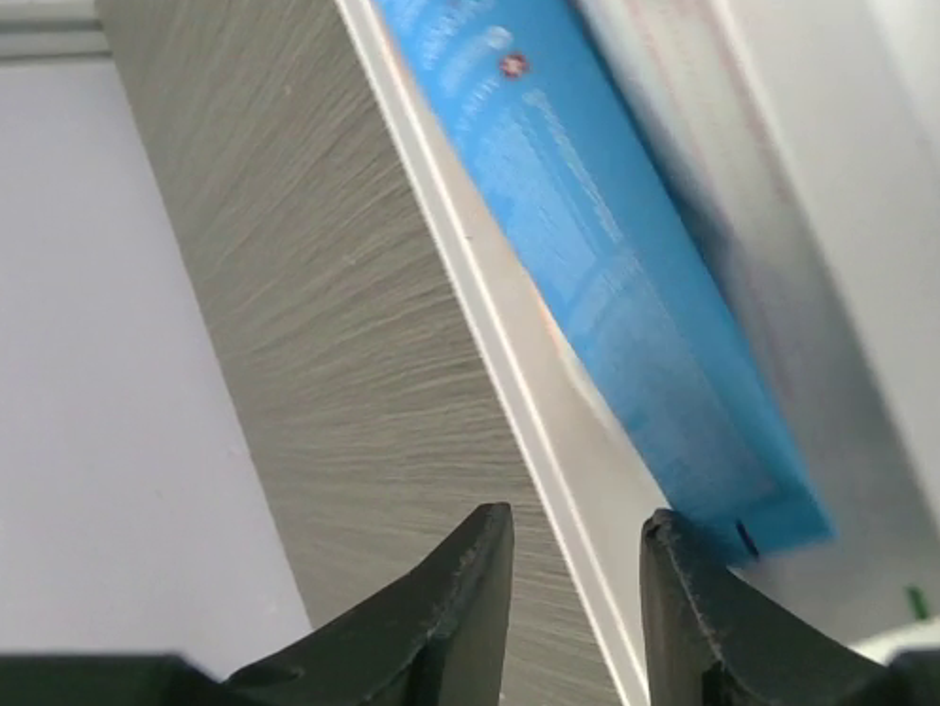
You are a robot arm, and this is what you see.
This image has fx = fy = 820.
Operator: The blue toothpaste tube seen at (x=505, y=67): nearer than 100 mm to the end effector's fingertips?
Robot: yes
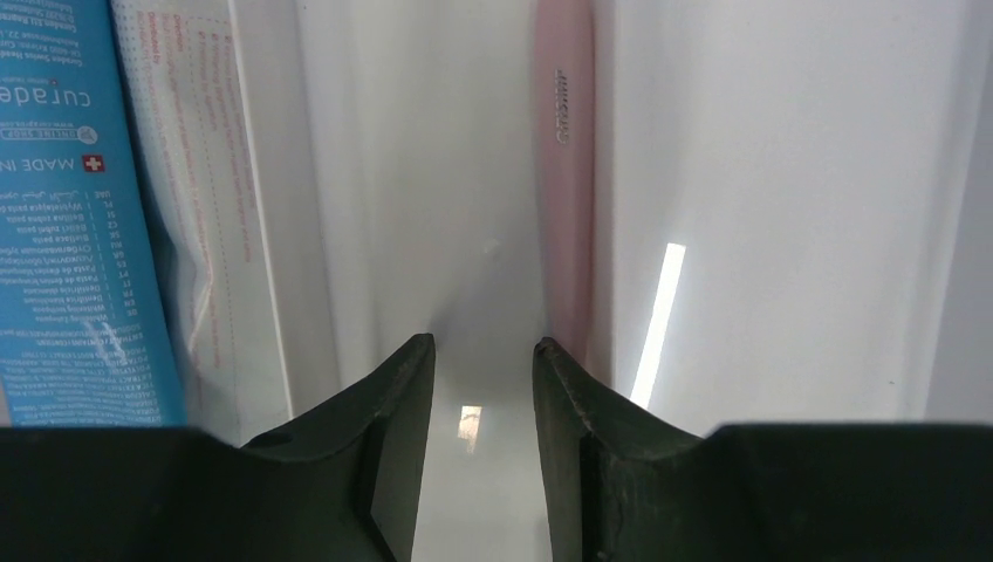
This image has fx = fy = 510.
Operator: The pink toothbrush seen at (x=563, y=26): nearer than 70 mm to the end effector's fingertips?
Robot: no
